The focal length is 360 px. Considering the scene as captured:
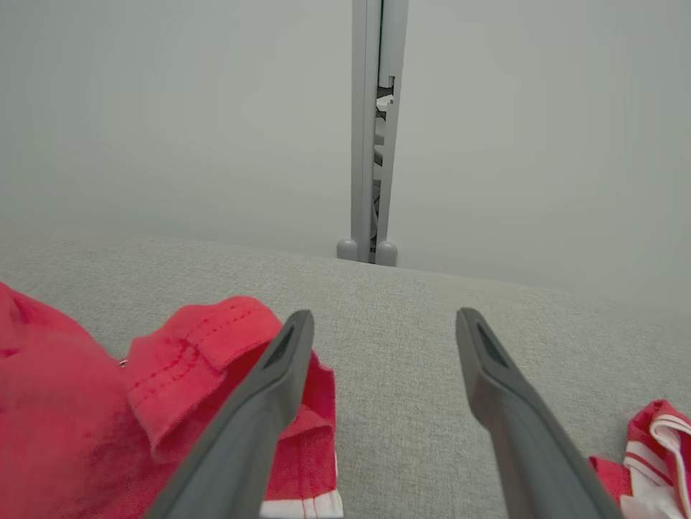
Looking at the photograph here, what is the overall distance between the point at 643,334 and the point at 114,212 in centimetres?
83.9

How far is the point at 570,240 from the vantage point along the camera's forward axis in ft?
1.82

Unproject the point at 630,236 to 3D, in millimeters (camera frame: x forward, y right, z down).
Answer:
(525, 454, -38)

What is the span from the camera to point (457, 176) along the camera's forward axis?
0.57 m

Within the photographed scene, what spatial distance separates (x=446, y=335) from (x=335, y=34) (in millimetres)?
451

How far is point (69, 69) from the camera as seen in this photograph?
0.61m

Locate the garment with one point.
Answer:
[48, 404]

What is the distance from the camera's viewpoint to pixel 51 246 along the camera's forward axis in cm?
39.7

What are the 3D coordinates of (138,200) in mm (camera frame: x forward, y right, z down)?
(700, -380, -107)

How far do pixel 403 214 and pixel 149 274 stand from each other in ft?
1.32

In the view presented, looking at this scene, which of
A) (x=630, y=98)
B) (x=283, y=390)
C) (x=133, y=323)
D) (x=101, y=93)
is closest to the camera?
(x=283, y=390)

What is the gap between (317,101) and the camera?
56.0 centimetres

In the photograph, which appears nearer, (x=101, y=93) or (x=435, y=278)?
(x=435, y=278)

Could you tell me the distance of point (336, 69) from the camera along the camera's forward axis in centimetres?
53.5

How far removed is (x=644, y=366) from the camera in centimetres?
24.4

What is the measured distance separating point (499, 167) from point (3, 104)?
844 millimetres

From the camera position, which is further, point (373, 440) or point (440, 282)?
point (440, 282)

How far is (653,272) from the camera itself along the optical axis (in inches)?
21.15
